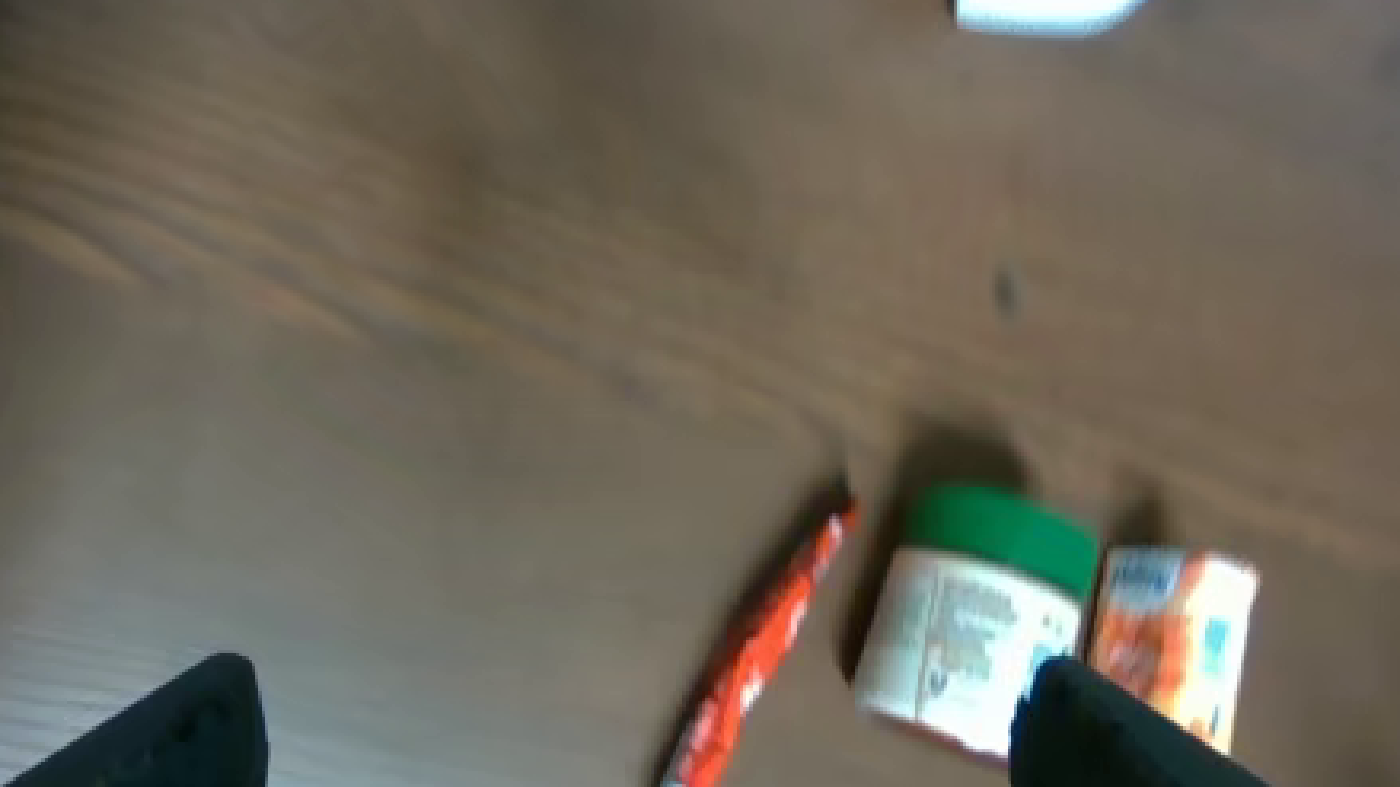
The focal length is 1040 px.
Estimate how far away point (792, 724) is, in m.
0.38
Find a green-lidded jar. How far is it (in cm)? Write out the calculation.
Position in the image: (996, 559)
Edge pixels: (935, 735), (1023, 499)
Apparent size = sqrt((1023 - 935)^2 + (735 - 499)^2) = 252 px
Real size: about 8.3 cm
Distance from the camera = focal length * real size / apparent size = 1040 * 8.3 / 252 = 34.3 cm
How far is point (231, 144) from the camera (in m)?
0.35
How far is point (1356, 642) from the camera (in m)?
0.45
